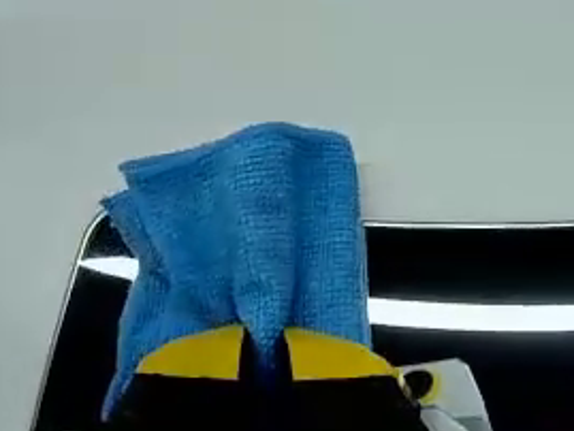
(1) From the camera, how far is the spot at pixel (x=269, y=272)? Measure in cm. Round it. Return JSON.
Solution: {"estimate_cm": 12}
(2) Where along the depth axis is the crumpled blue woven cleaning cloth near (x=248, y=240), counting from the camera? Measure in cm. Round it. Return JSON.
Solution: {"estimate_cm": 12}
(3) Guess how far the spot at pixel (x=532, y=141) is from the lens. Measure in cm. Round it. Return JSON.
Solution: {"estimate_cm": 15}
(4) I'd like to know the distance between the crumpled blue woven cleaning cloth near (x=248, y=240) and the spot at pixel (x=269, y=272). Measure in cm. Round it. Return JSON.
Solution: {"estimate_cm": 1}
